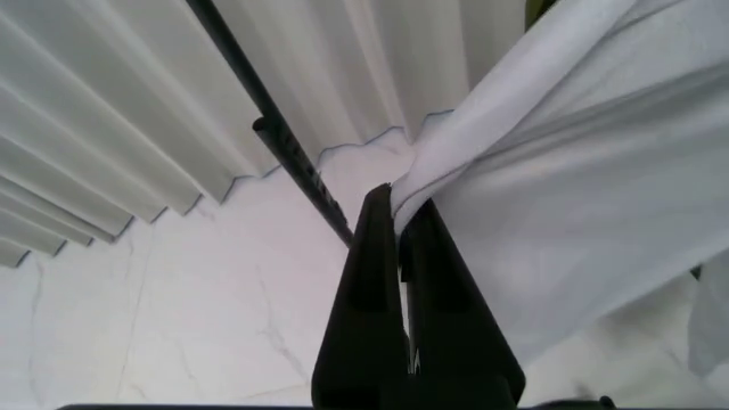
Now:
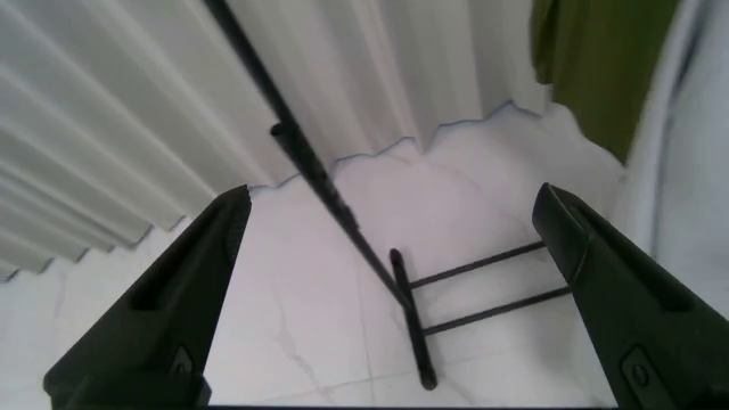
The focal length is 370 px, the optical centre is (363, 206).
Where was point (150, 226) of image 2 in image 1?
[132, 218]
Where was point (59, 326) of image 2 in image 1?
[39, 322]
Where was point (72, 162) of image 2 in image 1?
[46, 153]
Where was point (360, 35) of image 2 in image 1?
[346, 22]
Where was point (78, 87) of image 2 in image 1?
[48, 74]
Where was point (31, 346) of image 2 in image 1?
[9, 343]
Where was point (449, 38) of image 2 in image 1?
[438, 25]
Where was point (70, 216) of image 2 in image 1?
[46, 209]
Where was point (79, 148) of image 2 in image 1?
[53, 139]
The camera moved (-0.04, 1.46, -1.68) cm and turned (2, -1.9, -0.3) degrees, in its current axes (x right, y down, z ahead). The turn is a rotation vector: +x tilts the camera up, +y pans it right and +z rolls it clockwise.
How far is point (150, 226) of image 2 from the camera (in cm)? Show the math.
In image 1: (132, 218)
Lens distortion: small
With the camera's turn undone = (132, 218) rotated by (-2, 1.9, 0.3) degrees = (148, 229)
Disparity in y = 229 - 226 = 3 px, too small to triangulate
Estimated depth ≈ 166.1 cm
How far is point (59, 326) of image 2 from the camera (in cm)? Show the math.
In image 1: (39, 322)
Lens distortion: too large to triangulate
Estimated depth ≈ 151.5 cm
